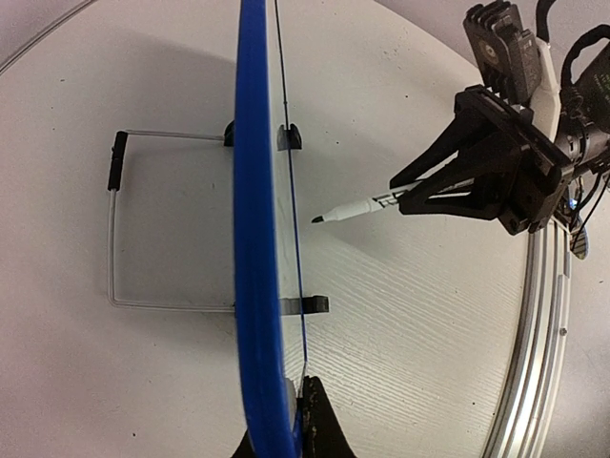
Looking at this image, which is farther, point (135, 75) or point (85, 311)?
point (135, 75)

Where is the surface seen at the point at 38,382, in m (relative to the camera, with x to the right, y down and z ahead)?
(-0.206, 0.127, 0.180)

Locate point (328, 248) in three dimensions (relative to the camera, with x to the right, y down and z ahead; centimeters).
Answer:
(2.8, 2.3, 28.5)

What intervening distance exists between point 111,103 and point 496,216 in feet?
1.184

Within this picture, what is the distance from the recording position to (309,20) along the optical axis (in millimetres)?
408

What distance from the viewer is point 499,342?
29.9 centimetres

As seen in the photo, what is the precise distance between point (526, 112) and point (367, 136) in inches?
7.74

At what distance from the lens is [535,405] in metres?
0.269

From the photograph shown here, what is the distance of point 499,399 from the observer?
274 mm

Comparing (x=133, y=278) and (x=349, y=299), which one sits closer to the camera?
(x=133, y=278)

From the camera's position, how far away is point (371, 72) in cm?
39.5

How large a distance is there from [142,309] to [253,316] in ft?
0.737

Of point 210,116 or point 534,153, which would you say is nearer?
point 534,153

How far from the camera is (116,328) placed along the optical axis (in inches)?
8.51

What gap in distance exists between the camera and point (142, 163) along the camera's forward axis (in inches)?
10.61

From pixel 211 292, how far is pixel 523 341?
1.146 feet

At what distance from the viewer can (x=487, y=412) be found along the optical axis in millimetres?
265

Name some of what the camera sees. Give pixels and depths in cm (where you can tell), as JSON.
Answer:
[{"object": "thin wire stand", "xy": [111, 230]}, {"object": "marker", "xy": [357, 206], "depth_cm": 19.4}]
